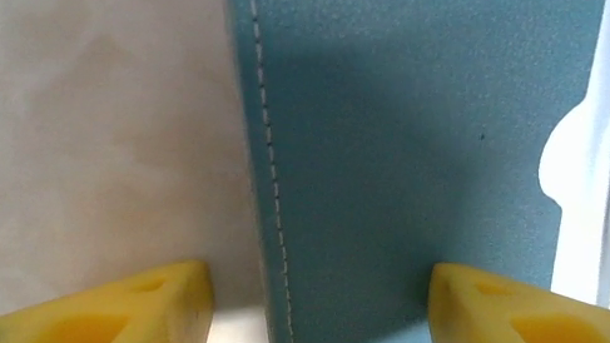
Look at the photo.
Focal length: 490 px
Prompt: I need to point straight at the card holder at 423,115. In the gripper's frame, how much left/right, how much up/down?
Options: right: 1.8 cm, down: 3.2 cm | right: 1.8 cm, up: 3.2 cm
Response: right: 1.8 cm, up: 3.2 cm

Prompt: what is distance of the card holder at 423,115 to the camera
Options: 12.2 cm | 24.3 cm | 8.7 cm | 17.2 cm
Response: 8.7 cm

